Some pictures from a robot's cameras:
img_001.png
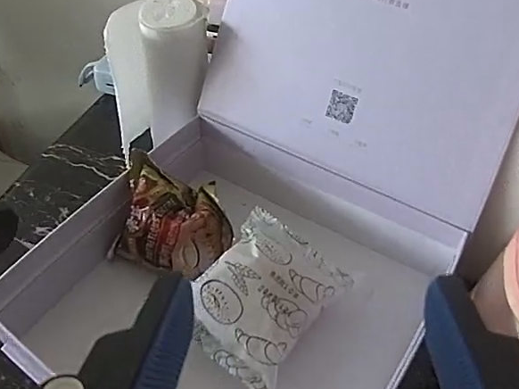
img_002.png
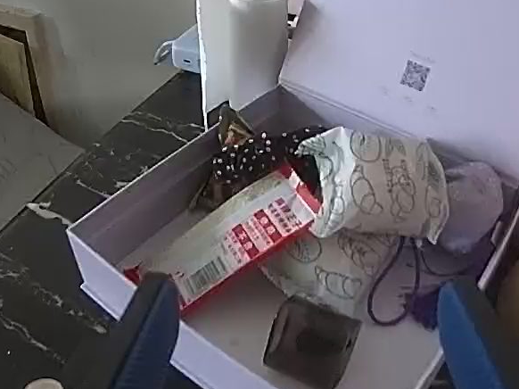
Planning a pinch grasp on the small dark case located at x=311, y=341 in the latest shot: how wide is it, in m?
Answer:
Maybe 0.049 metres.
